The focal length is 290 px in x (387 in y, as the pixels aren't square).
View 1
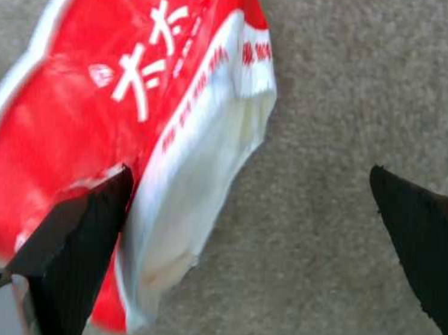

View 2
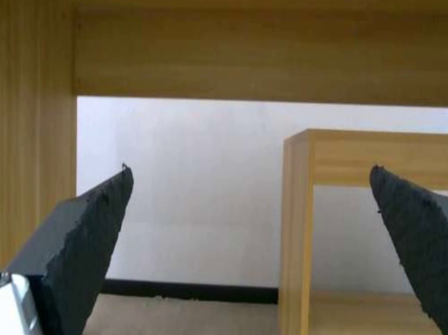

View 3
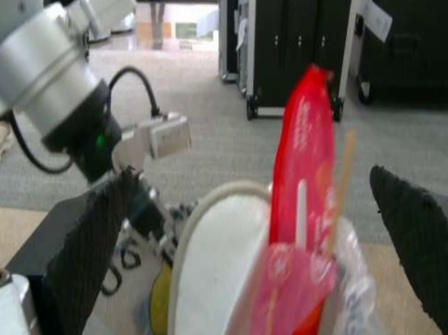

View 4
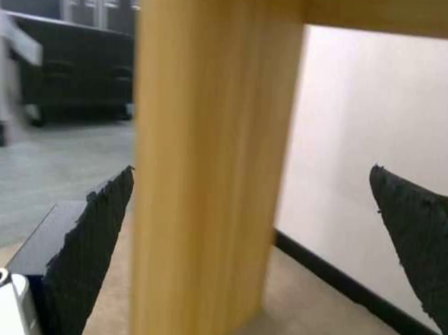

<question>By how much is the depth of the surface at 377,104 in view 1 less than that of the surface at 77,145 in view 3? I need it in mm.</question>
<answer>131</answer>
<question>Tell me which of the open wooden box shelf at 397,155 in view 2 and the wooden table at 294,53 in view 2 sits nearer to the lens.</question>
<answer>open wooden box shelf</answer>
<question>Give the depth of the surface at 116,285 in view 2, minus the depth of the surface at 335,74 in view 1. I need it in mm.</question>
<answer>1030</answer>
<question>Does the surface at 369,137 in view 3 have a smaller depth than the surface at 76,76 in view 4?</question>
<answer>Yes</answer>
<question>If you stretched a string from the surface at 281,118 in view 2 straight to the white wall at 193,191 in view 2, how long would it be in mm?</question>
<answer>399</answer>
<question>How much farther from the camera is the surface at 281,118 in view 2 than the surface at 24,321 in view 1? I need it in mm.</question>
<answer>1053</answer>
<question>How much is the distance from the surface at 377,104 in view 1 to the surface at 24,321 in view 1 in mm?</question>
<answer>166</answer>
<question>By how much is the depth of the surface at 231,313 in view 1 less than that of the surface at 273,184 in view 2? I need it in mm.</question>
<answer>963</answer>
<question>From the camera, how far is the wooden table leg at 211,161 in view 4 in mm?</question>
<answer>563</answer>
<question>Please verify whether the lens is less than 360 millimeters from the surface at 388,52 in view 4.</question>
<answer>No</answer>
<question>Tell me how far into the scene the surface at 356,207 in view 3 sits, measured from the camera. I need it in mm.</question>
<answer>991</answer>
